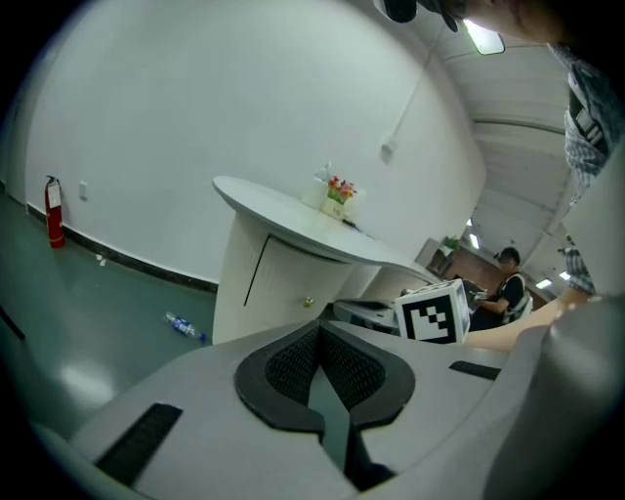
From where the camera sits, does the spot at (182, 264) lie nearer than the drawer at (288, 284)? nope
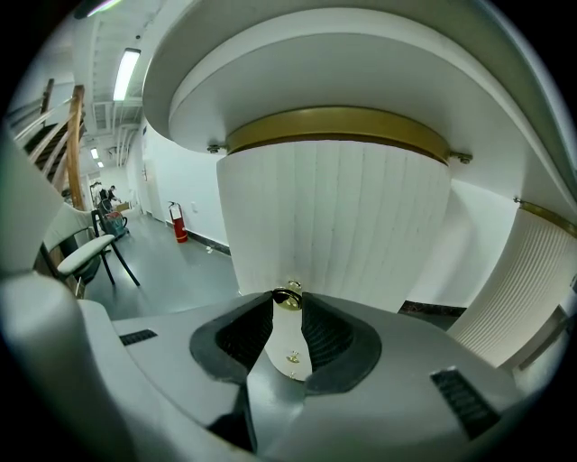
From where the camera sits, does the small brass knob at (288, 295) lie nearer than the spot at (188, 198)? yep
